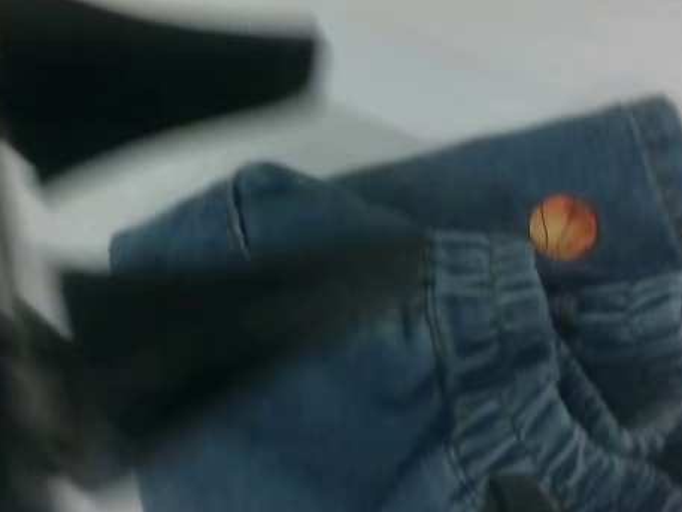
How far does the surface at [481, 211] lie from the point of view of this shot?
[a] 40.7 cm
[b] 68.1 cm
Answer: [a]
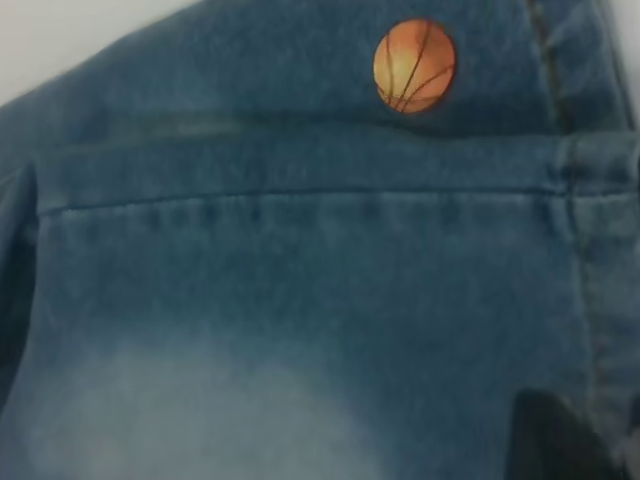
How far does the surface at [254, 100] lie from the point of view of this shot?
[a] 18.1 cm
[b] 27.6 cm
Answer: [b]
